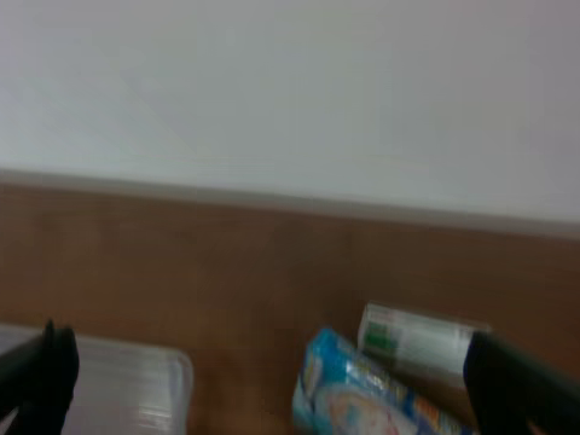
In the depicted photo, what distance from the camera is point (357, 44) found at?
468mm

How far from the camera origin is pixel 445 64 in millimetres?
482

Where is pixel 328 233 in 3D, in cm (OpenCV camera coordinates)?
(5.3, 2.3, 55.9)

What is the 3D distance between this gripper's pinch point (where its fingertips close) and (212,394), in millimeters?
311

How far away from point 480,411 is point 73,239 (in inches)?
20.68

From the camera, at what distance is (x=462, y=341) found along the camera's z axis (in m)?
0.383

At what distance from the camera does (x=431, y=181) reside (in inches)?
23.14

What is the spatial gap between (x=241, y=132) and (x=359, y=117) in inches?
6.36

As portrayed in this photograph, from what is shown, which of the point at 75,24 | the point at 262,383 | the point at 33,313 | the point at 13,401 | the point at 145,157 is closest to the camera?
the point at 13,401

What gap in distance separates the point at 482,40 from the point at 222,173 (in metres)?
0.374

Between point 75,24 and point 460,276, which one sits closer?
point 75,24

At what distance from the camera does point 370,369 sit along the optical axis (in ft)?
0.946

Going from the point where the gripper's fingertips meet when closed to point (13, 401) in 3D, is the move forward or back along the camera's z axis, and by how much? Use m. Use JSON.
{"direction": "back", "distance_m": 0.024}

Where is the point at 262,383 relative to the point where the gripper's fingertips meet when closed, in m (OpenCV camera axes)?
(-0.022, 0.128, 0.286)

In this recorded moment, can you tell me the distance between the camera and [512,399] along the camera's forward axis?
0.264 feet

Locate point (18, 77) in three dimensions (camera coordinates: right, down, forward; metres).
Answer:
(-0.361, -0.186, 0.499)

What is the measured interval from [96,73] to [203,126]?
0.151 meters

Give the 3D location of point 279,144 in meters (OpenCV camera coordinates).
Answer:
(-0.015, -0.103, 0.554)

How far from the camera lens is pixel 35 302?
0.422 m

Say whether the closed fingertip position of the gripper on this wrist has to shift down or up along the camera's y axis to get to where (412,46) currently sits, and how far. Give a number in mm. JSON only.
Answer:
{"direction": "up", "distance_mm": 237}

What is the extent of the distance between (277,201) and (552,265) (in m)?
0.395

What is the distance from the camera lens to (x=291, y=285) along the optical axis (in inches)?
18.89

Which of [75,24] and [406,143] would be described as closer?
[75,24]

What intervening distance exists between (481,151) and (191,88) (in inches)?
15.86

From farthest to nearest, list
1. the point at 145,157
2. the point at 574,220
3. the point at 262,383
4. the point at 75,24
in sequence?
the point at 574,220, the point at 145,157, the point at 75,24, the point at 262,383

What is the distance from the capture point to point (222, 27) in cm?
45.3
